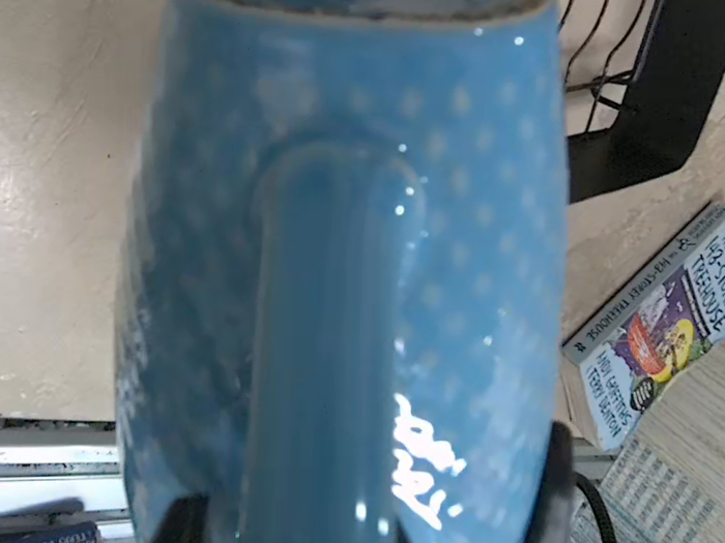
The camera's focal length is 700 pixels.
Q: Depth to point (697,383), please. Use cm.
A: Around 79.0 cm.
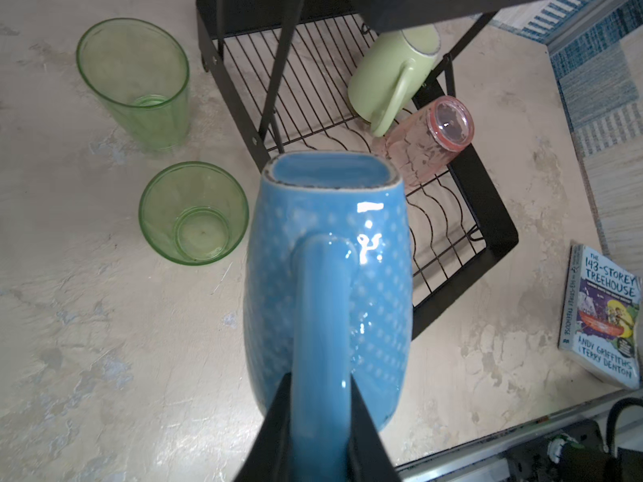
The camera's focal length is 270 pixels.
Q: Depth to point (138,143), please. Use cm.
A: Around 29.7 cm.
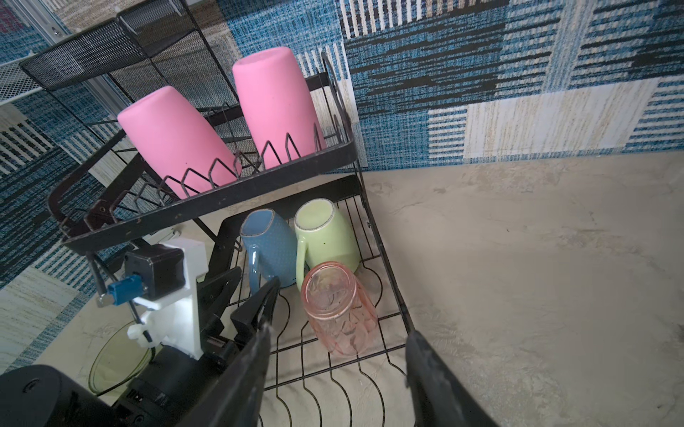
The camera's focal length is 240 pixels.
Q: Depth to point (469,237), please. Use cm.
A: Around 38.8 cm.
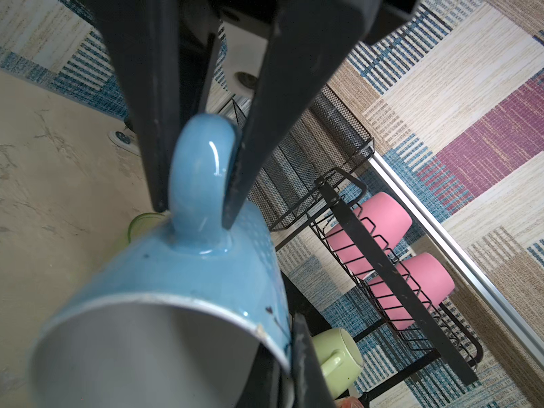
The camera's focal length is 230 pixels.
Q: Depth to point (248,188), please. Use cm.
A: Around 7.9 cm.
